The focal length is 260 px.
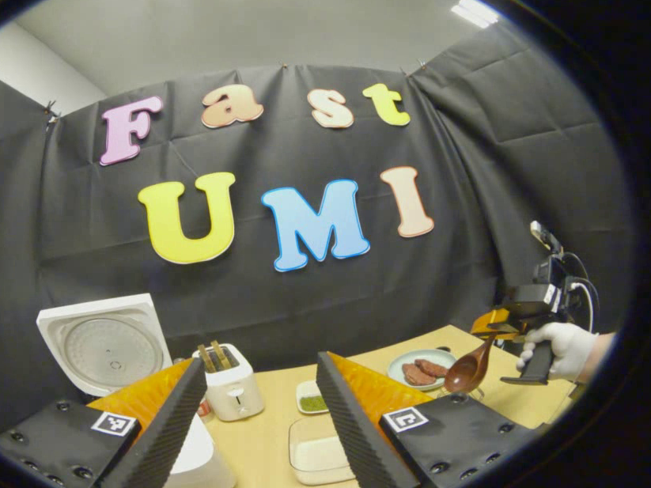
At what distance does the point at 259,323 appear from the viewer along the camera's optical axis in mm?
827

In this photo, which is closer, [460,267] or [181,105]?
[181,105]

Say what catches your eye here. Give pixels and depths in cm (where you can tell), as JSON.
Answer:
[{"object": "pale plate", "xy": [401, 361], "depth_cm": 69.3}, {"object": "wooden spoon", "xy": [464, 373]}, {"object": "white rice cooker", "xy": [202, 463]}, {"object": "white chopstick holder", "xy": [231, 387], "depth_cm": 46.8}]

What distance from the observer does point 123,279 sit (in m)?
0.670

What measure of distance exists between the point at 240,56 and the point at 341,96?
5.107 feet

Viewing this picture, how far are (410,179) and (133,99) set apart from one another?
1321mm

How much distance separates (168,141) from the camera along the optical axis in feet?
2.544

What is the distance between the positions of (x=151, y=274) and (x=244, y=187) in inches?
19.41

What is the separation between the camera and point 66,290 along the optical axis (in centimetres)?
55.1

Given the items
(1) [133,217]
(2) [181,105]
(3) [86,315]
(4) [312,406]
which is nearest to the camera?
(3) [86,315]

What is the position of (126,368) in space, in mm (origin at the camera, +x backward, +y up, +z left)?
(-344, -311, 393)

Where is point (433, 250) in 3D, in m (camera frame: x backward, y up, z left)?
(-1.018, -0.029, -0.467)

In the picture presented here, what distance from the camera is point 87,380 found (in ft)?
0.904

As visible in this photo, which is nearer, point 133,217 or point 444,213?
point 133,217

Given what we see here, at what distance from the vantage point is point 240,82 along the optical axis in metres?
0.883

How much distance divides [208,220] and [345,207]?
504 millimetres

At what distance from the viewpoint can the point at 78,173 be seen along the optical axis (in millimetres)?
612

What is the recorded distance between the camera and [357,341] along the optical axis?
92.5 centimetres
